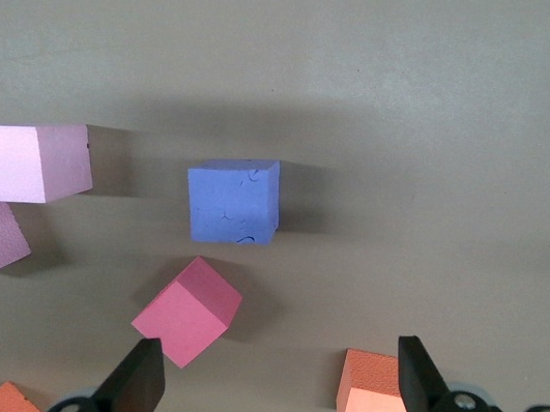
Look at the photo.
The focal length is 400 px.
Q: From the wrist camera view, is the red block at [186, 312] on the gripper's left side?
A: yep
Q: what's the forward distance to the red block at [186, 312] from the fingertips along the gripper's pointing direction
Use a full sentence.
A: Along the tool axis, the red block at [186, 312] sits beyond the tool tip by 16.2 cm.
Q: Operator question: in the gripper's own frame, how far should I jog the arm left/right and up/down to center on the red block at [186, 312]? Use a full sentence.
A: To center the red block at [186, 312] on the tool axis, the gripper moves 8.7 cm left and 5.4 cm down.
